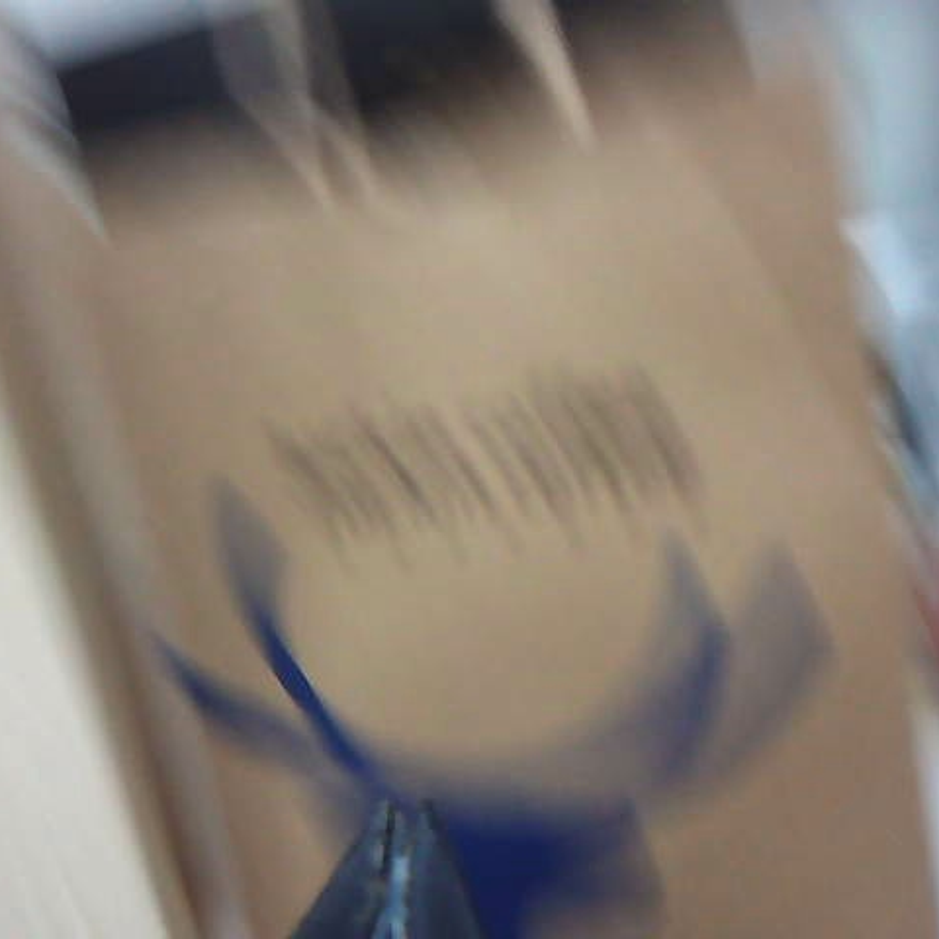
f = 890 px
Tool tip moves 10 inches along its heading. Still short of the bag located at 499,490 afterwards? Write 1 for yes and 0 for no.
0
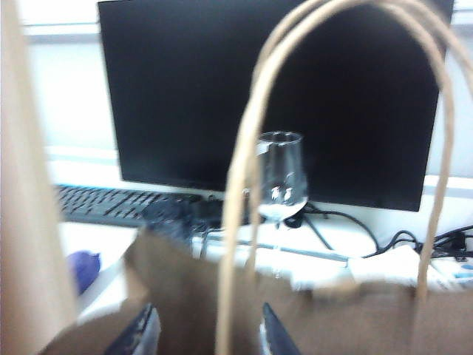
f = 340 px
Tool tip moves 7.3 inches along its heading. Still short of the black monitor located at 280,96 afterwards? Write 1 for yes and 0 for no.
1
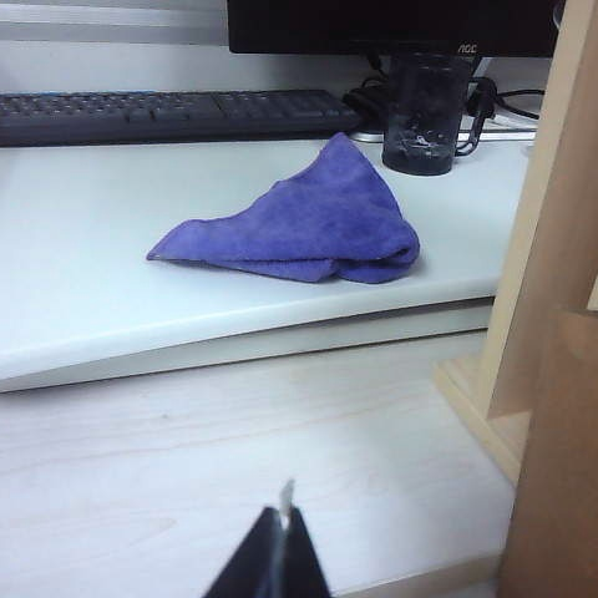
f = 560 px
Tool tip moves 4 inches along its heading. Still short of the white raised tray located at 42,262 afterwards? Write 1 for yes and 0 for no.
1
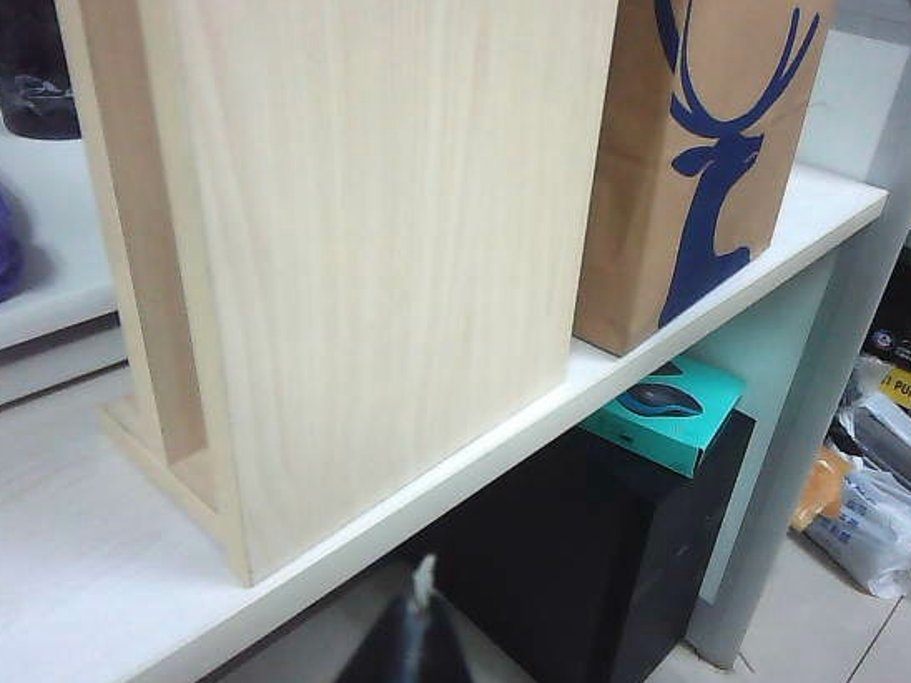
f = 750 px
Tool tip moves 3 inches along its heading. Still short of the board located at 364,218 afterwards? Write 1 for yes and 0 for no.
1
